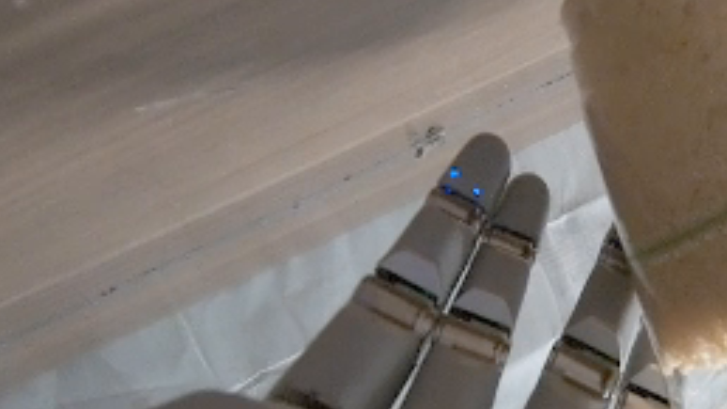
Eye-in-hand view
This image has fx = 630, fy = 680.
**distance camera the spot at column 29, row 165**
186 mm

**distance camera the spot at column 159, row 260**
382 mm

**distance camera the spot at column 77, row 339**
551 mm

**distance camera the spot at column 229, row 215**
341 mm

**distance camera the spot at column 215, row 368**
666 mm

